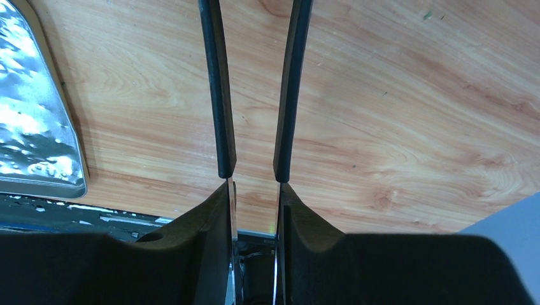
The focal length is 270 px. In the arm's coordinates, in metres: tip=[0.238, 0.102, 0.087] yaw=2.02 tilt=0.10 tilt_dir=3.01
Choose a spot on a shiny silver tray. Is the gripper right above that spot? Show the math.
Shiny silver tray: pixel (44, 171)
Spot straight below the gripper: (254, 108)
Gap right in the image: about -0.186 m
Gap up in the image: about -0.061 m
Image right, in the arm's axes = (cos(yaw), sin(yaw)) = (cos(2.02), sin(2.02)) = (-0.434, 0.901)
Image up, in the arm's axes = (-sin(yaw), cos(yaw)) = (-0.901, -0.434)
Move = gap right * image right + gap up * image up = -0.186 * (-0.434, 0.901) + (-0.061) * (-0.901, -0.434) = (0.136, -0.141) m
New position = tip + move = (0.238, 0.102) + (0.136, -0.141) = (0.374, -0.039) m
Distance to move = sqrt(0.136^2 + (-0.141)^2) = 0.196 m
Lined up (within 0.02 m)? 0.196 >= 0.02, so no
